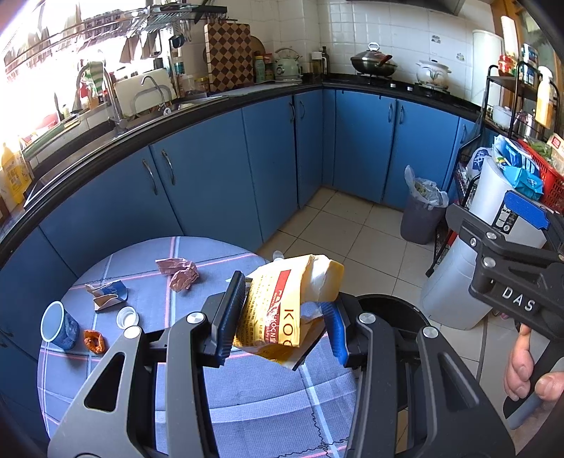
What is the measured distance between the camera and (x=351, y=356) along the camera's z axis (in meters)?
0.062

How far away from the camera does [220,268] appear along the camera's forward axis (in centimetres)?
33.4

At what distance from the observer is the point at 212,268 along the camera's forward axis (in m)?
0.334

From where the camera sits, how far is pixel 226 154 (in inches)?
28.65

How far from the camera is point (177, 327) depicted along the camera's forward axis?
2.69 inches

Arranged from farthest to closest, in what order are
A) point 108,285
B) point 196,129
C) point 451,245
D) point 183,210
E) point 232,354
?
point 451,245, point 183,210, point 196,129, point 108,285, point 232,354

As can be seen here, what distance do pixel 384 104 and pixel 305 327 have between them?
49.84 inches

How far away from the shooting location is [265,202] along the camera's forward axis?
41.22 inches

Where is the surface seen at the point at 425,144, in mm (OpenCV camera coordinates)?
(811, -464, 965)

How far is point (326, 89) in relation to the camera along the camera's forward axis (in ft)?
3.635

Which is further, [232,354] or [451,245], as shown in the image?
[451,245]

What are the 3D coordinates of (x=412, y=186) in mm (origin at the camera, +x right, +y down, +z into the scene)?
(685, -208, 975)

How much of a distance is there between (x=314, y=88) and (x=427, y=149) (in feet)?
2.386

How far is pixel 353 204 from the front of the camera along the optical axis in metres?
1.440

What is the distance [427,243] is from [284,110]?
3.605 ft

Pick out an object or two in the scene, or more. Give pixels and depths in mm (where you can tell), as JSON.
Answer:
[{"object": "orange wrapper", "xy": [93, 341]}, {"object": "torn blue carton", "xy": [107, 296], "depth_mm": 263}, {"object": "round table", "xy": [161, 399]}, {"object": "crumpled yellow wrapper", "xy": [282, 306], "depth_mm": 81}, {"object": "pink crumpled paper", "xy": [179, 273], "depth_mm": 305}, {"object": "black trash bin", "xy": [394, 306], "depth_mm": 340}]

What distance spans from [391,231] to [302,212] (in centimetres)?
58.3

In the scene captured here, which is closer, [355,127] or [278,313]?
[278,313]
